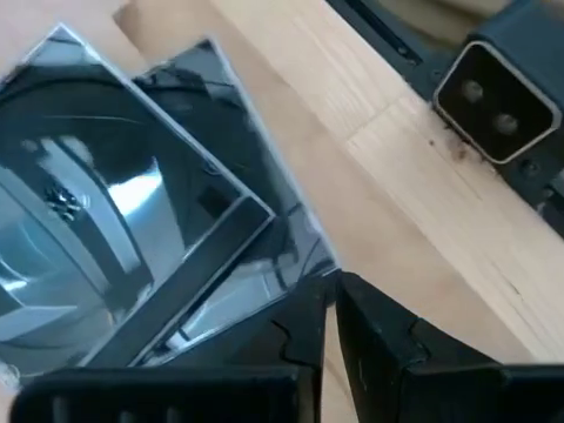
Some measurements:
Question: So how far away from us is point (2, 308) in this picture?
Answer: About 16.7 cm

Question: Based on this photo, what's the distance between point (106, 152) and point (355, 299)?
Answer: About 13.9 cm

Question: how far away is point (67, 134) from the camera in this shot
Answer: About 17.7 cm

Question: How far does point (51, 220) lie from the point of view of this shot?
Answer: About 17.1 cm

Question: Tell me which of point (355, 299) and point (242, 262) sits nearer to the lens.
Answer: Point (355, 299)

Question: Estimate how far from the lens point (2, 202) is.
Answer: About 17.5 cm

Question: Give the 3D distance separating point (67, 134) and point (2, 308).
Answer: About 8.2 cm

Question: Could you estimate how far point (106, 152) is from the camera?
Answer: About 17.4 cm

